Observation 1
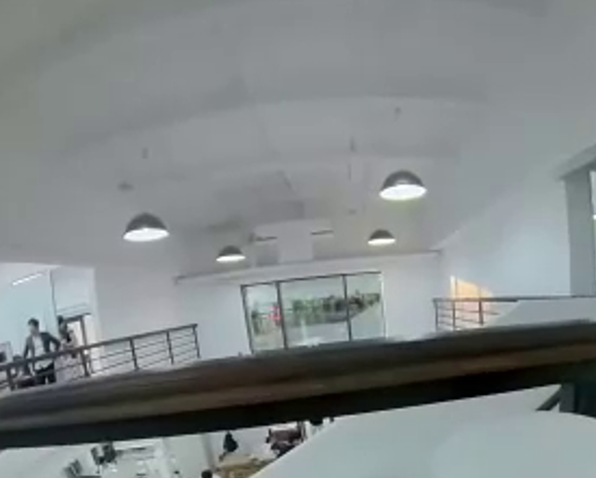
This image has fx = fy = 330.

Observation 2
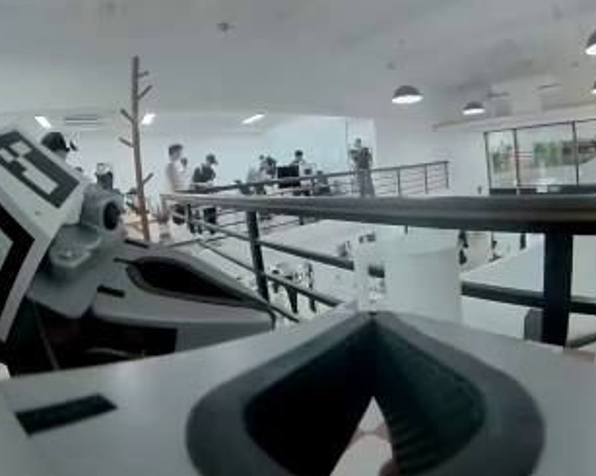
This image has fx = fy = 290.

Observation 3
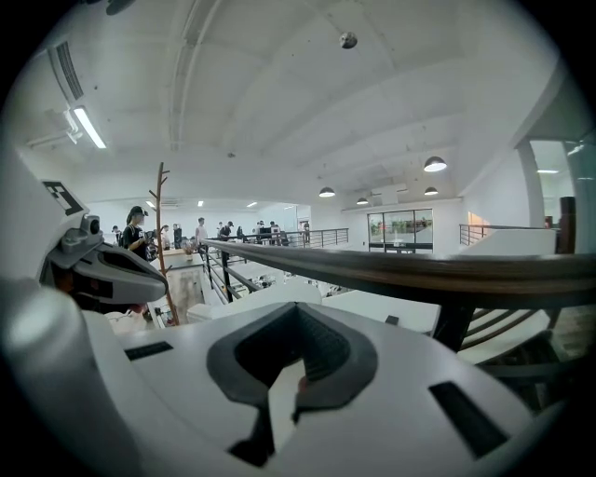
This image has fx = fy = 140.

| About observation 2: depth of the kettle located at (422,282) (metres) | 0.46 |
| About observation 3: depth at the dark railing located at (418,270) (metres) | 0.18 |
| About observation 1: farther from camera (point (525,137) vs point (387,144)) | point (387,144) |
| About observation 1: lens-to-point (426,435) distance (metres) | 1.60 |
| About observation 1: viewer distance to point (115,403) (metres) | 0.35 |
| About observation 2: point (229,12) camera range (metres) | 3.60 |
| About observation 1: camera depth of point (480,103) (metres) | 3.72 |
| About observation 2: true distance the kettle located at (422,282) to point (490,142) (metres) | 6.87 |
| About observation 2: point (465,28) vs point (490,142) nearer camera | point (465,28) |
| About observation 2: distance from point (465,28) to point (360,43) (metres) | 1.88 |
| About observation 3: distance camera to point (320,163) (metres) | 4.51 |
